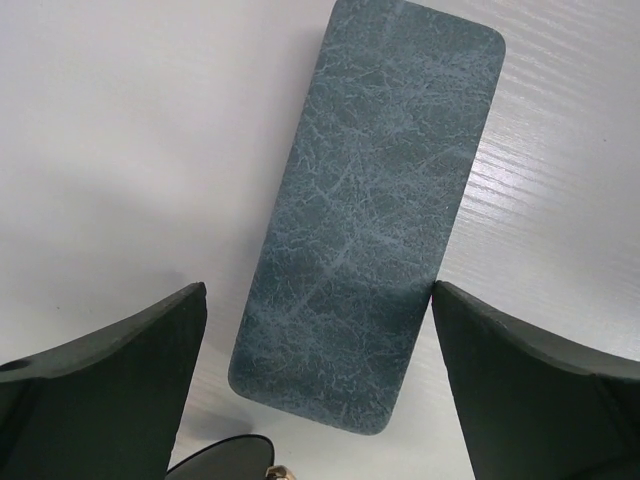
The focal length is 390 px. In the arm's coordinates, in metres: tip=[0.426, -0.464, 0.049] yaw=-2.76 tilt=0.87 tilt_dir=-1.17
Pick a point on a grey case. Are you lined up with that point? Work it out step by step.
Grey case: pixel (405, 77)
Where the gripper would land if lowered straight down: (316, 286)
Gap right in the picture ≈ 0.032 m
Gap up in the picture ≈ 0.071 m
Picture right, in the arm's axes = (cos(yaw), sin(yaw)) = (cos(-2.76), sin(-2.76)) = (-0.928, -0.372)
Picture up, in the arm's axes = (-sin(yaw), cos(yaw)) = (0.372, -0.928)
Move = gap right × picture right + gap up × picture up = 0.032 × (-0.928, -0.372) + 0.071 × (0.372, -0.928) = (-0.003, -0.078) m
Target = tip + move = (0.426, -0.464) + (-0.003, -0.078) = (0.423, -0.542) m
Length of the move = √((-0.003)² + (-0.078)²) = 0.078 m
Lined up (within 0.02 m)? 0.078 ≥ 0.02, so no
